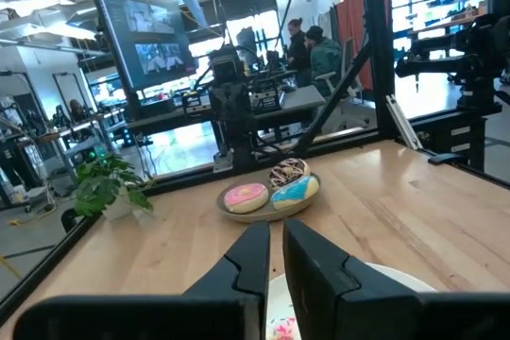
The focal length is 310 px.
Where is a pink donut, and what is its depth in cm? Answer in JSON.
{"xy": [246, 197], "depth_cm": 52.7}
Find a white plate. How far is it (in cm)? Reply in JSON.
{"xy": [280, 311], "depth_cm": 31.8}
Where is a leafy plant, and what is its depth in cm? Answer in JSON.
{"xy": [106, 175], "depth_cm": 64.0}
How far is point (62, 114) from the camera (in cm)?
392.0
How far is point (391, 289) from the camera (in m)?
0.058
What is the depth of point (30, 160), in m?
3.428
